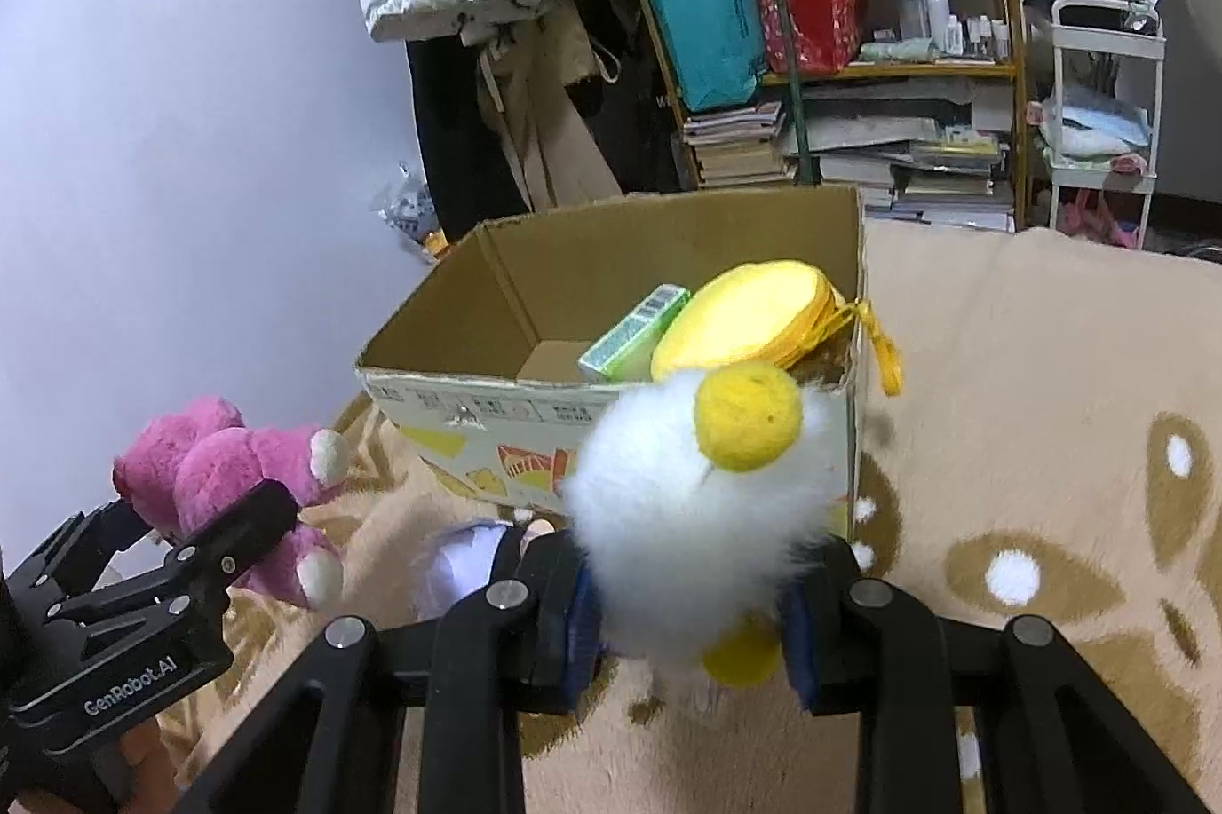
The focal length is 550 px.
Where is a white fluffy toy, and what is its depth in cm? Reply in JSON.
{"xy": [702, 488], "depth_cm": 8.1}
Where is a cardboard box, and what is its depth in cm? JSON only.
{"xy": [504, 424], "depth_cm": 22.8}
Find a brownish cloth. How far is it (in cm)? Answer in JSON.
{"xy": [1146, 452], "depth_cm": 21.5}
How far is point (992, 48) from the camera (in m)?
0.780
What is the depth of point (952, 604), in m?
0.200
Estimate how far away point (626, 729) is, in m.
0.196
